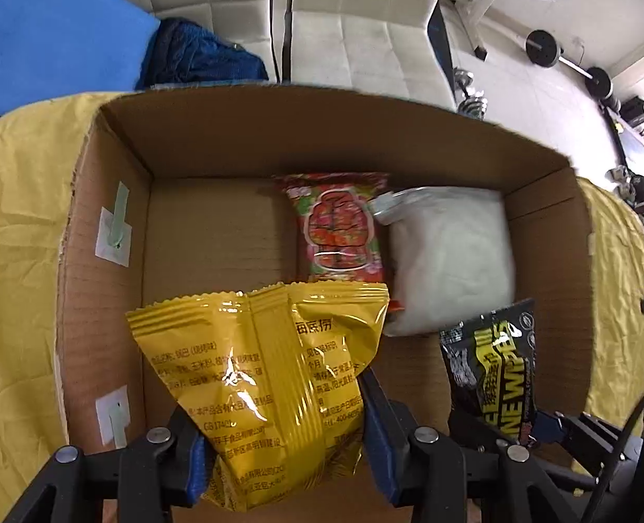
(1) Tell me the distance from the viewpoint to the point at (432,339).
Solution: About 25.1 cm
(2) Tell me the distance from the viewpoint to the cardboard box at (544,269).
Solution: About 22.2 cm
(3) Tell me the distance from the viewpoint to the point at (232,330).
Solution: About 8.8 cm
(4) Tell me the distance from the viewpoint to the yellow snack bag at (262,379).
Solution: About 8.7 cm
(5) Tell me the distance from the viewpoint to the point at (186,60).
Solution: About 49.8 cm
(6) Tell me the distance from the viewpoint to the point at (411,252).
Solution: About 21.0 cm
